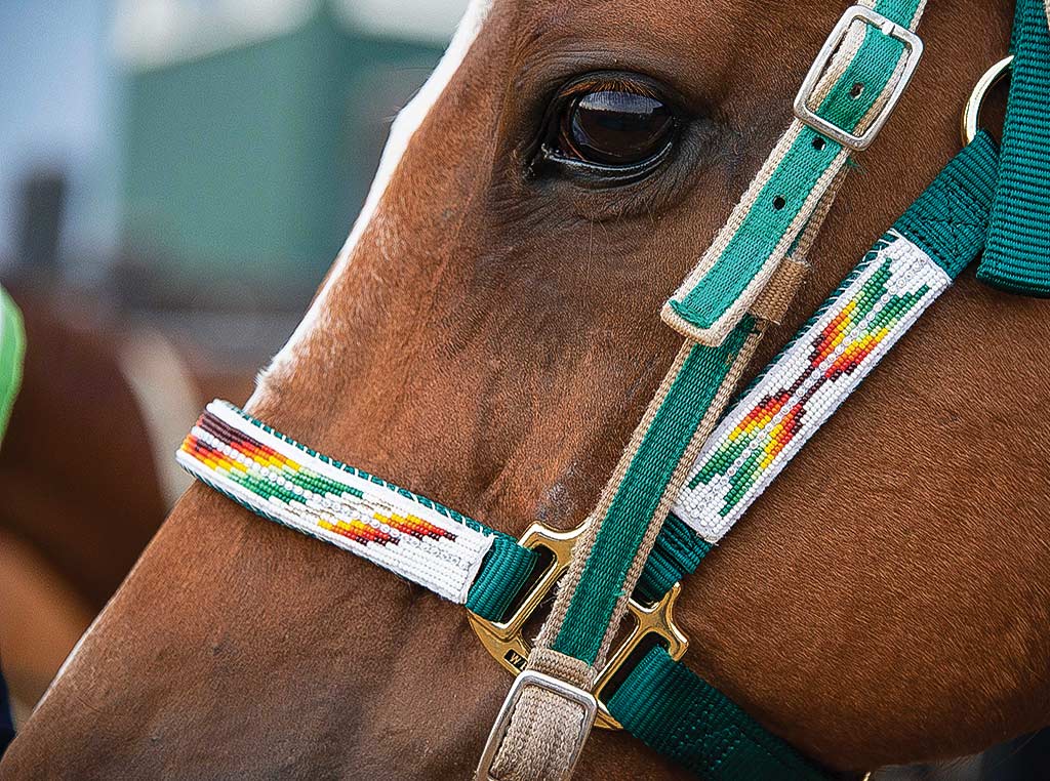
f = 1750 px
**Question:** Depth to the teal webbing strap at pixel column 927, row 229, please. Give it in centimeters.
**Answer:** 49.9 centimeters.

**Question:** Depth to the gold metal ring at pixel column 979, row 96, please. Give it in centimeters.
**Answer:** 49.9 centimeters.

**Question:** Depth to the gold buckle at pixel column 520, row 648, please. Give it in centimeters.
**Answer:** 51.0 centimeters.

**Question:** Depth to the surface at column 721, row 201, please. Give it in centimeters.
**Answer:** 50.4 centimeters.

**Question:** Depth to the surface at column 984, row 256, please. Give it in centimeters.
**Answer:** 49.6 centimeters.

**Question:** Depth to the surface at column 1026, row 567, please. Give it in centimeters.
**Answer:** 49.8 centimeters.

